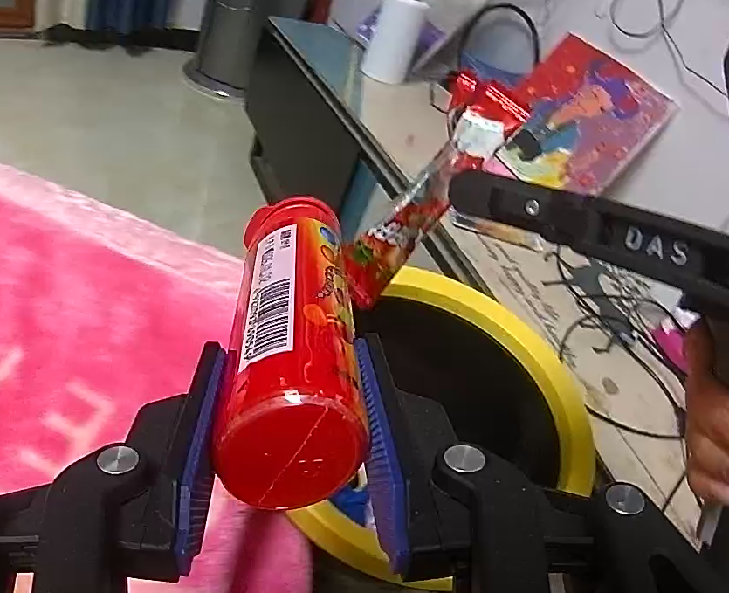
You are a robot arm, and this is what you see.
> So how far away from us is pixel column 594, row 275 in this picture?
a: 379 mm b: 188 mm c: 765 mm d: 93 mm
c
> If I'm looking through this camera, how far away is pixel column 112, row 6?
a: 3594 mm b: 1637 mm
b
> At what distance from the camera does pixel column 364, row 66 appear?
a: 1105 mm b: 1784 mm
a
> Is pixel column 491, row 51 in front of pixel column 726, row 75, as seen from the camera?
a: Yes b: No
b
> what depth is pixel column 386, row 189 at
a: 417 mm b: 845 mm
b
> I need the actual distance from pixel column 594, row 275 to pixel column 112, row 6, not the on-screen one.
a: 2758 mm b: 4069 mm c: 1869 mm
c
